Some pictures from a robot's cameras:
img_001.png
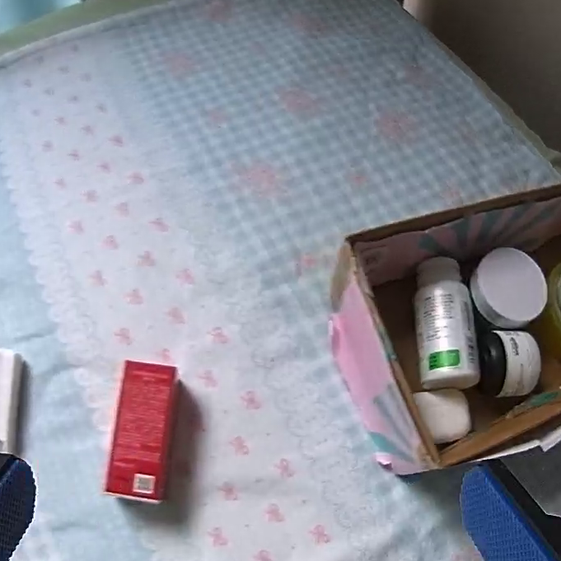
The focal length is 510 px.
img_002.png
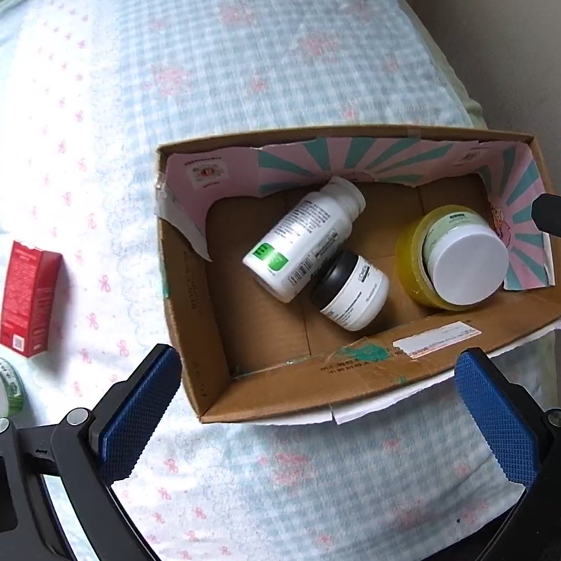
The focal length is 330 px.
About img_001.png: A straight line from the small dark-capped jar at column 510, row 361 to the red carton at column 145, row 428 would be 28.7 centimeters long.
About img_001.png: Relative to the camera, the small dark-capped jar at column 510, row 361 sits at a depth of 36.6 centimeters.
